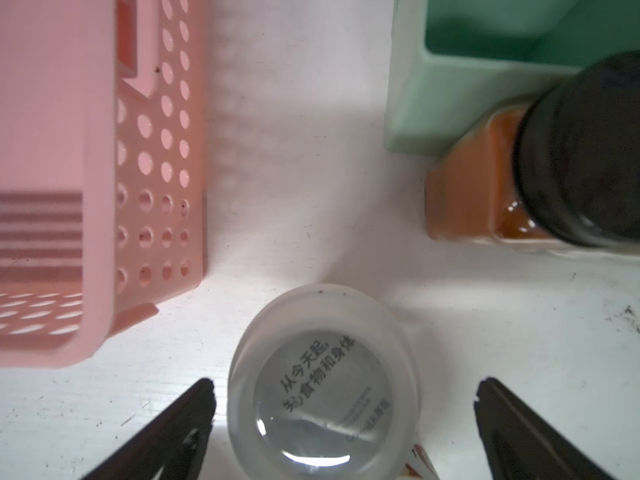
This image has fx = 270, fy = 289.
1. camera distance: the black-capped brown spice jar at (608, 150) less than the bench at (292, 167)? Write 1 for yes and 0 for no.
1
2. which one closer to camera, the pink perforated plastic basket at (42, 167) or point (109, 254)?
point (109, 254)
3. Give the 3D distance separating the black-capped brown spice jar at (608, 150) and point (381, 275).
about 12 cm
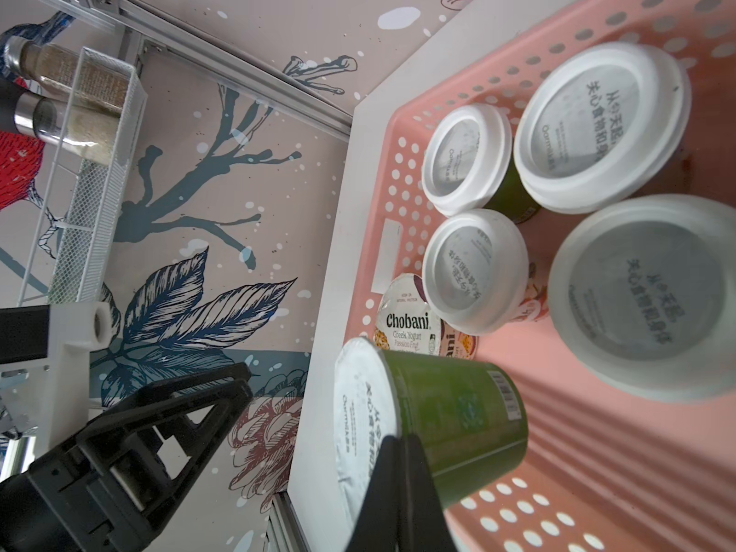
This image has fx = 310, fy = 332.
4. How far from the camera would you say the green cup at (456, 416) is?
about 10 cm
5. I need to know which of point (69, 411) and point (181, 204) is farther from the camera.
point (181, 204)
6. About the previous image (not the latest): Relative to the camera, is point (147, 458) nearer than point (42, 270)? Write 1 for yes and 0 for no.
1
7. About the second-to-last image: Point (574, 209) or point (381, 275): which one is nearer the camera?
point (574, 209)
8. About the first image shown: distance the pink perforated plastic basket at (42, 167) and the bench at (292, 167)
about 16 cm
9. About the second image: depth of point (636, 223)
about 11 cm
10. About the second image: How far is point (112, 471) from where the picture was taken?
about 17 cm
